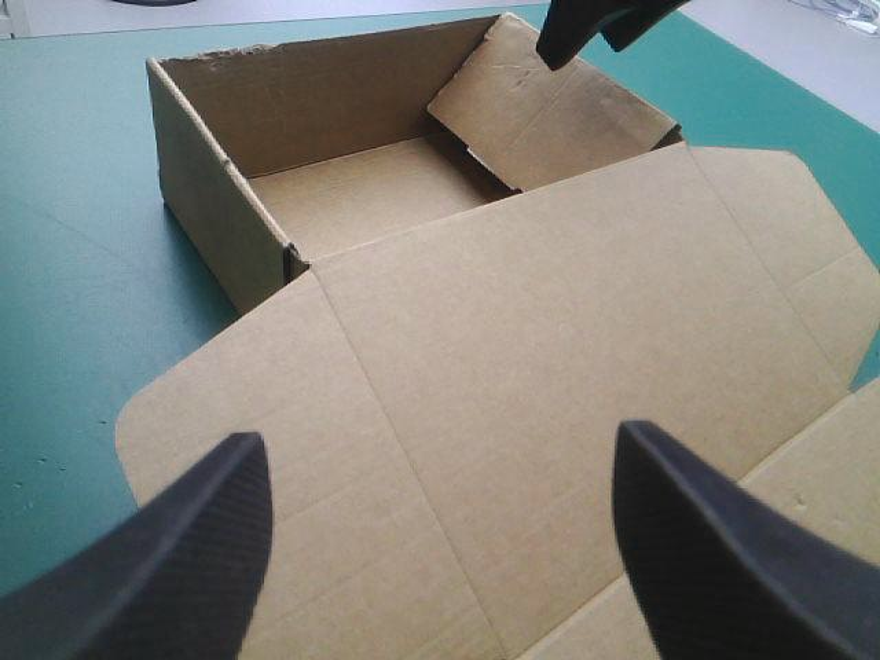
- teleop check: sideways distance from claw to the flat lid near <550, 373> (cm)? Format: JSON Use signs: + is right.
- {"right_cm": 5.4}
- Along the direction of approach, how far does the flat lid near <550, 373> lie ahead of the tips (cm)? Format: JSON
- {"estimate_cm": 18.4}
